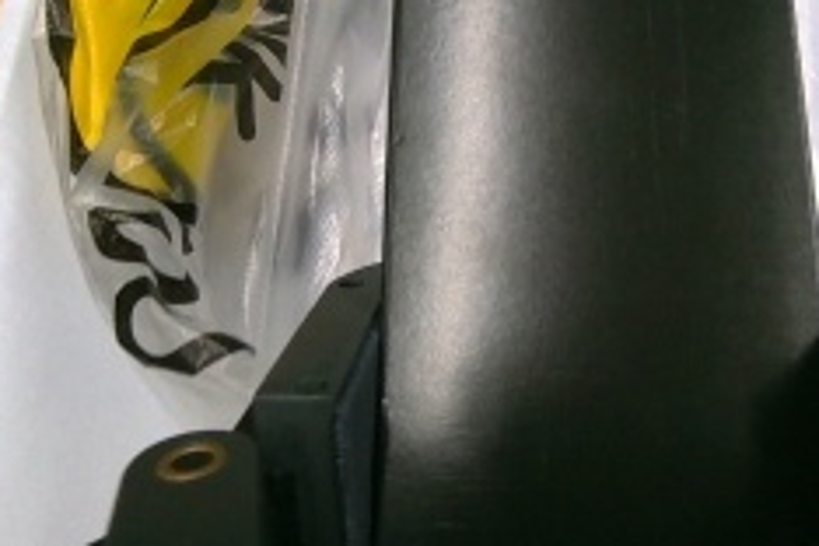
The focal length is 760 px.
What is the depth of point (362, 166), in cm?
21.2
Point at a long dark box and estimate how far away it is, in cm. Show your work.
Location: (614, 516)
Endpoints: (386, 248), (817, 248)
Apparent size = 817 - 386 = 431 px
Real size ≈ 4.9 cm
Distance from the camera = focal length × real size / apparent size = 760 × 4.9 / 431 = 8.6 cm
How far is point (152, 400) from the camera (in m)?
0.203
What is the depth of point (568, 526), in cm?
7.9
